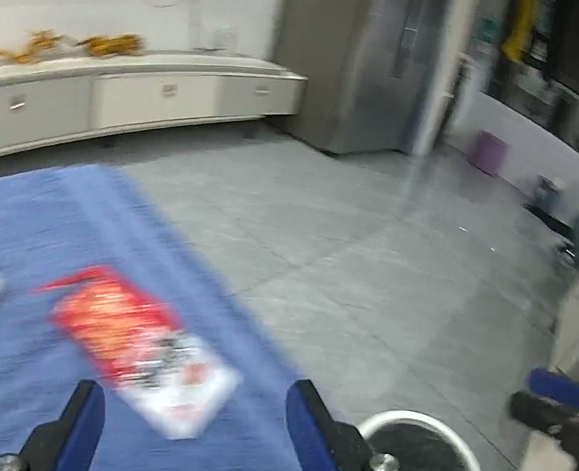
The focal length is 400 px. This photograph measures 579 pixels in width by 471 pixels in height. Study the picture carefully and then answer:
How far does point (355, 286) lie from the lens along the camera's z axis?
1246mm

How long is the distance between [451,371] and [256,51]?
75.75 inches

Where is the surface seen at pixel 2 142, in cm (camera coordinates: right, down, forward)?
(-95.8, -35.9, 107.7)

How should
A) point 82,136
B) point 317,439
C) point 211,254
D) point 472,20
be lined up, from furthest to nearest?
1. point 472,20
2. point 82,136
3. point 211,254
4. point 317,439

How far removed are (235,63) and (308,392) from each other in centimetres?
195.1

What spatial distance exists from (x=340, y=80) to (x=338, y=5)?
0.422 m

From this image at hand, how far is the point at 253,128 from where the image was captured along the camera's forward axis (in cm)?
226.3

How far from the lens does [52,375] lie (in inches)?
8.03

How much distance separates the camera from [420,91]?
8.439 ft

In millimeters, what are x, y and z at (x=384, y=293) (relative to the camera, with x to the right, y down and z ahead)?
(314, 180, 1263)

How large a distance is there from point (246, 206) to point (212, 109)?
609 mm

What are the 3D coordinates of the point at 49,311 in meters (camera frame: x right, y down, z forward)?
(-0.171, 0.053, 0.244)

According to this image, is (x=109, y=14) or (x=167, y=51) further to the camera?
(x=167, y=51)

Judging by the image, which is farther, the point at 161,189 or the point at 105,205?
the point at 161,189

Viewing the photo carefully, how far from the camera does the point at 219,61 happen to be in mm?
1759

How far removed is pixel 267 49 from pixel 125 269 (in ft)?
7.262

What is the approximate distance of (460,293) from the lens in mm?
1435

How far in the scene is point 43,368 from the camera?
205mm

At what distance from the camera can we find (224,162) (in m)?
1.741

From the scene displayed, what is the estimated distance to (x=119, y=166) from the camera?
145.6cm

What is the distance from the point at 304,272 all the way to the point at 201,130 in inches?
45.39

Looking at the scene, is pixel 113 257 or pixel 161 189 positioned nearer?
pixel 113 257

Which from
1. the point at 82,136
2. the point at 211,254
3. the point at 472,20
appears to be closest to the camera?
the point at 211,254
